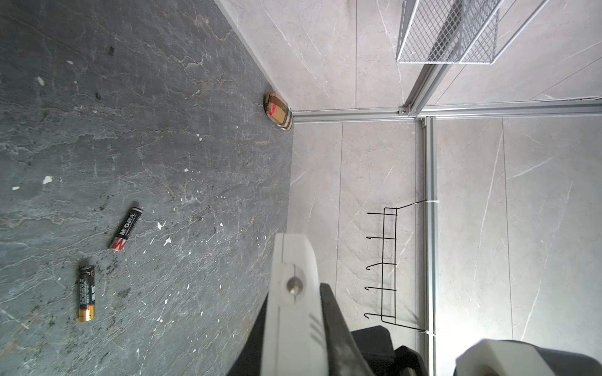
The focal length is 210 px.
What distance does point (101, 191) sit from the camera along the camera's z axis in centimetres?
19.9

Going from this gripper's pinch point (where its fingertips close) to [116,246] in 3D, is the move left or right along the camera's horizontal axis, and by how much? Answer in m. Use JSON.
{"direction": "left", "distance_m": 0.180}

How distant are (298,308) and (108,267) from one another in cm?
24.2

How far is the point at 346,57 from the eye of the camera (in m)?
0.507

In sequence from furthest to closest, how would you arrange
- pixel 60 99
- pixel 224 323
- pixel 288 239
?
pixel 224 323, pixel 60 99, pixel 288 239

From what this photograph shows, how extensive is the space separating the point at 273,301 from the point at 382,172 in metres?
0.754

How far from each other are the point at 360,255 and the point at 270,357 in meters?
0.749

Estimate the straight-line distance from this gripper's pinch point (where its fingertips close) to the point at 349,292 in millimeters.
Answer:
734

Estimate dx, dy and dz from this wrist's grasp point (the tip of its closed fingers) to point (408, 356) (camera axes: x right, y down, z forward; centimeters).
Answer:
(7.9, 7.0, 5.9)

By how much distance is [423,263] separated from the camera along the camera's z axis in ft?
2.247

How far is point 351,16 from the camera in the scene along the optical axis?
1.302 ft

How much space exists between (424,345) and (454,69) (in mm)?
754

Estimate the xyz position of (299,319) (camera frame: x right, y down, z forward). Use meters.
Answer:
(0.000, 0.038, 0.061)

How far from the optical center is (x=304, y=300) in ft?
0.215

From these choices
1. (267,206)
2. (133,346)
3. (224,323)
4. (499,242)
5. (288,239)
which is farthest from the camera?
(499,242)

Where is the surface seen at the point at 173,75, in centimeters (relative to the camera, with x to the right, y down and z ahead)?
(-16.4, -12.4, 27.0)

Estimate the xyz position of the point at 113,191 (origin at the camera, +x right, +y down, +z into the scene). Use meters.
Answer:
(-0.186, 0.013, 0.208)

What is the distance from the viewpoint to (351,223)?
75.8cm

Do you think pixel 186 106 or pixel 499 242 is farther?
pixel 499 242

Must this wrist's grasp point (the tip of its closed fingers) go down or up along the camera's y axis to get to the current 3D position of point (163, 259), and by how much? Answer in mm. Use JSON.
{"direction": "down", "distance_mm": 45}

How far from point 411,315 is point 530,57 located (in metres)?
0.714

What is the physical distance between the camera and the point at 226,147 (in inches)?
15.16

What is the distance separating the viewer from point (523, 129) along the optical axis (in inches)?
26.08

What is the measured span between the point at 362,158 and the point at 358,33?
415 millimetres

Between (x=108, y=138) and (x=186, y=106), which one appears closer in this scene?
(x=108, y=138)

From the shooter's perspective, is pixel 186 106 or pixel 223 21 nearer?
pixel 186 106

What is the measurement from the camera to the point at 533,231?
626mm
